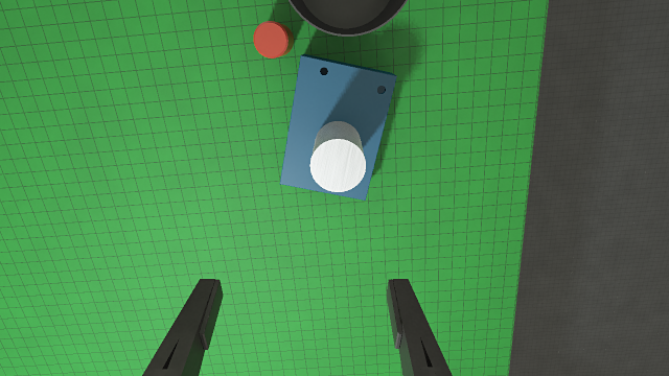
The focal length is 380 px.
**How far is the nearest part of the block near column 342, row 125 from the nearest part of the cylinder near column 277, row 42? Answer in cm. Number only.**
1.2

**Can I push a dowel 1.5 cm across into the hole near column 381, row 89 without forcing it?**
no

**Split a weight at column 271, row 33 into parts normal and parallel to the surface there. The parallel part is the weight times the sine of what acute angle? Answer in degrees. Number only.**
0

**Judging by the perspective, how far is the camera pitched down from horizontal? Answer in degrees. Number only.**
69

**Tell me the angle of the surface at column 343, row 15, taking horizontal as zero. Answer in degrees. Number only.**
0

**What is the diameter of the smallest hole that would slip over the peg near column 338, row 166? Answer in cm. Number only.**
4.2

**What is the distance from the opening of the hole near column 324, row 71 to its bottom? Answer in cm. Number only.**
1.3

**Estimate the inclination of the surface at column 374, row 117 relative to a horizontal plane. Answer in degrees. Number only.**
0

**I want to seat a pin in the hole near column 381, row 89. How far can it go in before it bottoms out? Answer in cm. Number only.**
0.6

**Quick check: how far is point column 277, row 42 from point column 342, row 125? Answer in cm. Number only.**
8.6

